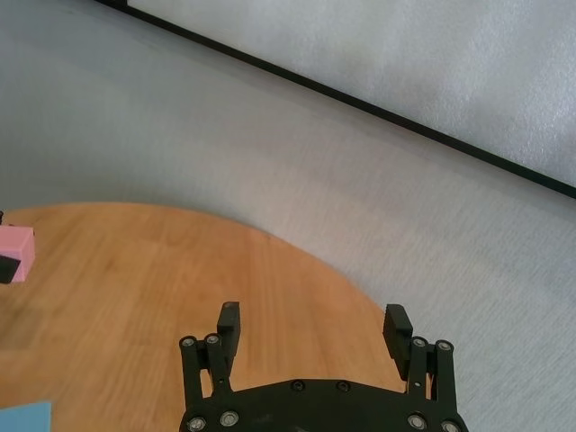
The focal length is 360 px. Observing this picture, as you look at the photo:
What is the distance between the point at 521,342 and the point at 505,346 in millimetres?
21

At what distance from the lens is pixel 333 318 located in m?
0.454

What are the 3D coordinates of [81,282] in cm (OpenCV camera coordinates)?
(-21.5, 6.7, 36.7)

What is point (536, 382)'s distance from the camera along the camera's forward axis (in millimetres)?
501

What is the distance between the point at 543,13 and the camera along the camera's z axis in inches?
14.35

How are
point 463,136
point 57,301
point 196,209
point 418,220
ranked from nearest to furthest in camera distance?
1. point 57,301
2. point 463,136
3. point 418,220
4. point 196,209

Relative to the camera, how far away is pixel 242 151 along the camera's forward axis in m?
0.568

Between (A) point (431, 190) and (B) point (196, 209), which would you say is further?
(B) point (196, 209)

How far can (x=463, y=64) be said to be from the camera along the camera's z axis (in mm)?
403

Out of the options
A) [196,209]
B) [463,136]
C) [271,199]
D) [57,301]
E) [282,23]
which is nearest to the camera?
[57,301]

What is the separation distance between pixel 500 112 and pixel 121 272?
0.469 metres

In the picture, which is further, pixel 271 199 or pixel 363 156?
pixel 271 199

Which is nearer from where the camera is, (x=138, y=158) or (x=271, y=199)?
(x=271, y=199)

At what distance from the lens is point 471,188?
45.9 cm

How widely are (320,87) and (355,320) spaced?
0.309m

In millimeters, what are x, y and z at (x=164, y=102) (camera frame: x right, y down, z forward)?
(-207, -194, 593)

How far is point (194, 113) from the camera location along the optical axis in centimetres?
57.9

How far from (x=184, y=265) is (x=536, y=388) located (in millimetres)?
524

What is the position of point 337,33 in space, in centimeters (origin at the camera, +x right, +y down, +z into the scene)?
(6.3, -23.1, 44.3)

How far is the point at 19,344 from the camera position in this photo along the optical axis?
0.948 ft

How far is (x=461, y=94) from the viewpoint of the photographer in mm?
412

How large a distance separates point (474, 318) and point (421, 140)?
0.875 feet

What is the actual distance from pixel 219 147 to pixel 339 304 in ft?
1.026
